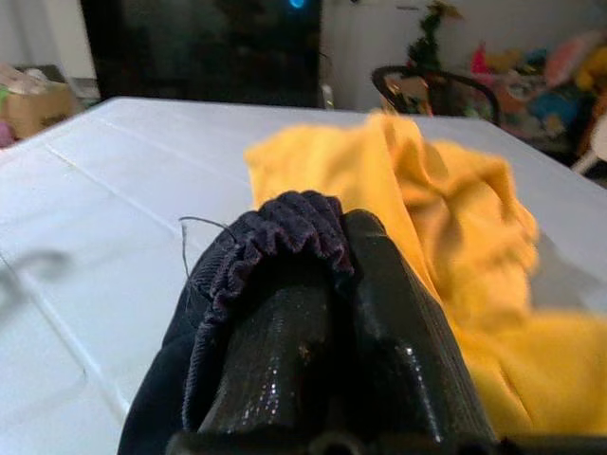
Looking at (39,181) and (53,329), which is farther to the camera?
(39,181)

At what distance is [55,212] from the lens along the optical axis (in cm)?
34.8

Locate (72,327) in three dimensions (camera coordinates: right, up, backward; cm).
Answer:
(-13.2, -5.8, -21.9)

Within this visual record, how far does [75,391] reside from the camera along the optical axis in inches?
7.17

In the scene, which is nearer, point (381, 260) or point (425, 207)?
point (381, 260)

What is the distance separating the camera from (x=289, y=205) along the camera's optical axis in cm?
8.1

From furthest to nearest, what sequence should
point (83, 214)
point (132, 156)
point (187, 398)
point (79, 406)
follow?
point (132, 156)
point (83, 214)
point (79, 406)
point (187, 398)

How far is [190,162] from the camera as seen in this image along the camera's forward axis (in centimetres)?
47.0

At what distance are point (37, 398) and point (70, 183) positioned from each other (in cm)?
29.2

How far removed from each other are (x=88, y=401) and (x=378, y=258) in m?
0.17

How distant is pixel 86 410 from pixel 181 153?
37.8cm

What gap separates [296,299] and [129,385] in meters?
0.17

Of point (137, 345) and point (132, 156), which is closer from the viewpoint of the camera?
point (137, 345)

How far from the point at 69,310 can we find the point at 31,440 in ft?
0.28

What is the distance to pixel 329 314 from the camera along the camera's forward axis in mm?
62

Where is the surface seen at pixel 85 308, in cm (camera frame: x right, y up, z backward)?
(-13.2, -5.1, -23.3)

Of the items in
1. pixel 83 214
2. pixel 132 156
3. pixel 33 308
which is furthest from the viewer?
pixel 132 156

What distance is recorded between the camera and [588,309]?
245mm

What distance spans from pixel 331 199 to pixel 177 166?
0.40 metres

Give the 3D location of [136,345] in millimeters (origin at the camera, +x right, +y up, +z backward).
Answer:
(-91, -66, -210)

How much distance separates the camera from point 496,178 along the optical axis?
0.777 feet

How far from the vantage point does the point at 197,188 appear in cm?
40.4

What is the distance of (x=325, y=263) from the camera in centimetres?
6.7
